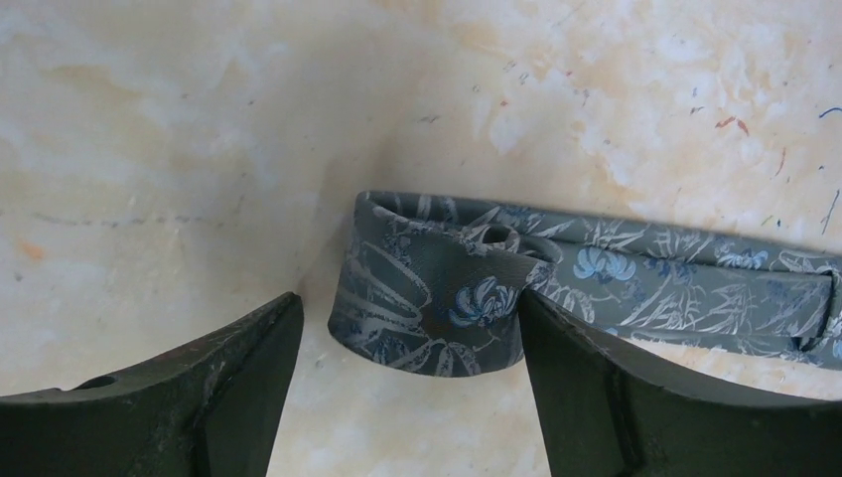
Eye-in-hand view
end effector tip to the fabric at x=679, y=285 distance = 13 centimetres.
